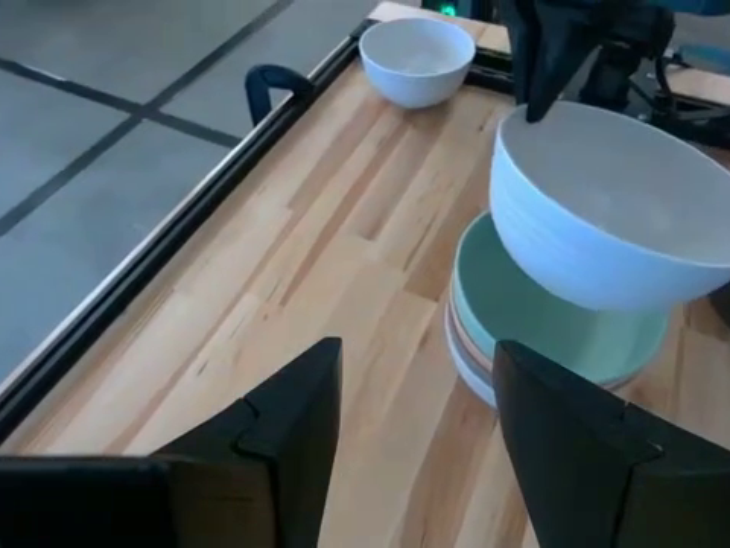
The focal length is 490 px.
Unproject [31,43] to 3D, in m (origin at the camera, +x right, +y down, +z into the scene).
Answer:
(-1.697, -1.173, 2.554)

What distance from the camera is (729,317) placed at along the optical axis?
1.403ft

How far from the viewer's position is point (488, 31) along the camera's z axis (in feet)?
2.630

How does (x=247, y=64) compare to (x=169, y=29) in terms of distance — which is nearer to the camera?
(x=247, y=64)

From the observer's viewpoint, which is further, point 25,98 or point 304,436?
point 25,98

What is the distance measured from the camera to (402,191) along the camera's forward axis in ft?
1.927

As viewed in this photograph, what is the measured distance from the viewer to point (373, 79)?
64.2 centimetres

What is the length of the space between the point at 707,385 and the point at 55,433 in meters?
0.568

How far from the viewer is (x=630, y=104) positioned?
0.640 meters

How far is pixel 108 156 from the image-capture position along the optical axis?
201.0cm

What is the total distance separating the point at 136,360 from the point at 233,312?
9.6cm

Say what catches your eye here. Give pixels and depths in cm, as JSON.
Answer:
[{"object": "white bowl", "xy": [622, 206], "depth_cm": 31.2}]

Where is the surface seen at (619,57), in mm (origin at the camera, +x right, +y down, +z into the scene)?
(324, -275, 612)

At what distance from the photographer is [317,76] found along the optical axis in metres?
0.711

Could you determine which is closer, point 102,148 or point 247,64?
point 102,148

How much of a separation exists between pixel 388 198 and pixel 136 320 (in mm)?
298

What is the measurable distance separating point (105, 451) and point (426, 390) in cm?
27.1

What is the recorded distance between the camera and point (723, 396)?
1.382 ft
